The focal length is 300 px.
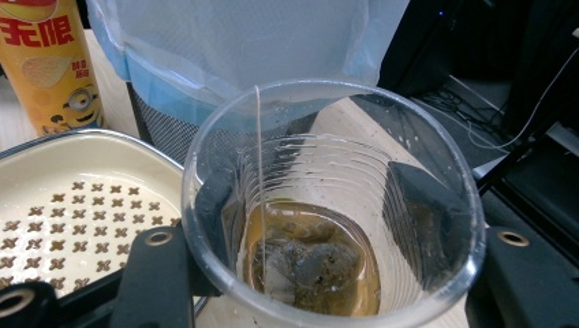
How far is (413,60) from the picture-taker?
163.4cm

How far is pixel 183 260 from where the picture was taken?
0.062 m

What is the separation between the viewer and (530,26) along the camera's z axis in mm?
1722

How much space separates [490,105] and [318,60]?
241.5 centimetres

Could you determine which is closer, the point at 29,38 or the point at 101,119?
the point at 29,38

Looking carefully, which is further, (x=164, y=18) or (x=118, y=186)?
(x=118, y=186)

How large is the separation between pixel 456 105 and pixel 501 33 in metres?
0.507

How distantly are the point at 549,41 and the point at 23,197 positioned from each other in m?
2.322

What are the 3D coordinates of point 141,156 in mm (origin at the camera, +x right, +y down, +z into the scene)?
(-97, -5, 195)

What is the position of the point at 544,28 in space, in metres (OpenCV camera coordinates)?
(1.447, -0.768, 1.673)

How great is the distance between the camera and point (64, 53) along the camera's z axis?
25.2cm

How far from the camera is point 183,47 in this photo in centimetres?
17.6

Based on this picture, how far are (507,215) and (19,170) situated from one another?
5.385 ft

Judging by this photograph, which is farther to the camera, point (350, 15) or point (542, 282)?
point (350, 15)

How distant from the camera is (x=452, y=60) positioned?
1.947 metres

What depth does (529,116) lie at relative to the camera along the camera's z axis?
182.7cm

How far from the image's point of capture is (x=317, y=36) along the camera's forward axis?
174 mm

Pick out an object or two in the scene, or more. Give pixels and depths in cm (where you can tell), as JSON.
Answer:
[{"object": "can", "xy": [48, 62], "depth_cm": 24.7}, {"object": "cup", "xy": [328, 205]}, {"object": "strainer", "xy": [74, 205], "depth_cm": 18.1}, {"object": "tea bag", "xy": [307, 267]}]
